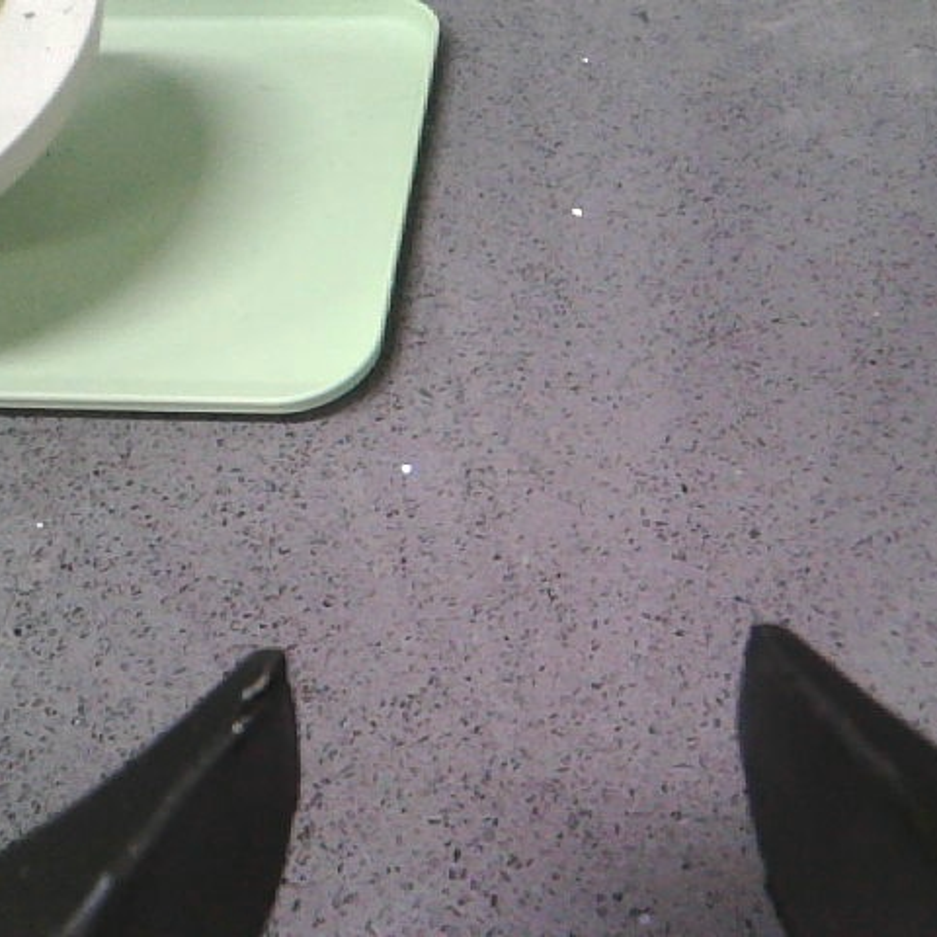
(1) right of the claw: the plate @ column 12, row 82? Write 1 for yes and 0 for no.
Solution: 0
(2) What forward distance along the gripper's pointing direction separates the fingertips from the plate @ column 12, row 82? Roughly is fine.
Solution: Around 0.27 m to go.
